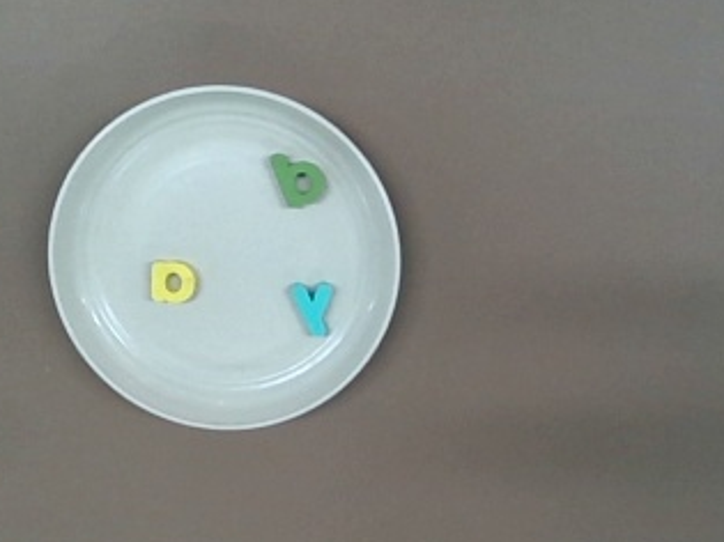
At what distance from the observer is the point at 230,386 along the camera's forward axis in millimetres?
537

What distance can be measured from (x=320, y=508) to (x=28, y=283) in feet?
0.751

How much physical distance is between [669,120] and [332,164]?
19.7cm

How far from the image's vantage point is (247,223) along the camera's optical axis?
1.711ft

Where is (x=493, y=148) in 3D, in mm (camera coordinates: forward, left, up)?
(522, -75, 70)

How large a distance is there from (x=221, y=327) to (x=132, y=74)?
6.08 inches

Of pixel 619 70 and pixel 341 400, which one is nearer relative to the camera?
pixel 619 70

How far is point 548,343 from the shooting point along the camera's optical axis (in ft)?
1.794

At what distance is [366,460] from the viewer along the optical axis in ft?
1.831

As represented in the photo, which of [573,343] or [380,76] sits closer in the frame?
[380,76]

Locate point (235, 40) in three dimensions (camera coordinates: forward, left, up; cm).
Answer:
(50.4, 7.1, 12.9)

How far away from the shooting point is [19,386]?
1.771ft

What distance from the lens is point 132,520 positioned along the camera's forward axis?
22.06 inches

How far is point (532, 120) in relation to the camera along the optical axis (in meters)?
0.520

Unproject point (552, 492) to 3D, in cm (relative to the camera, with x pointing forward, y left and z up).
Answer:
(56.7, -12.2, -14.3)

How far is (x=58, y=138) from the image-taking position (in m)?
0.511

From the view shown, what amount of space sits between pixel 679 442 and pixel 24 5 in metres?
0.470

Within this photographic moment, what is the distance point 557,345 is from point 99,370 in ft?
0.903

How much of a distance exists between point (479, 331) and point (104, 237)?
9.04 inches

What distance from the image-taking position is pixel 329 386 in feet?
1.727

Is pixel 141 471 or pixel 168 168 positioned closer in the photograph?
pixel 168 168
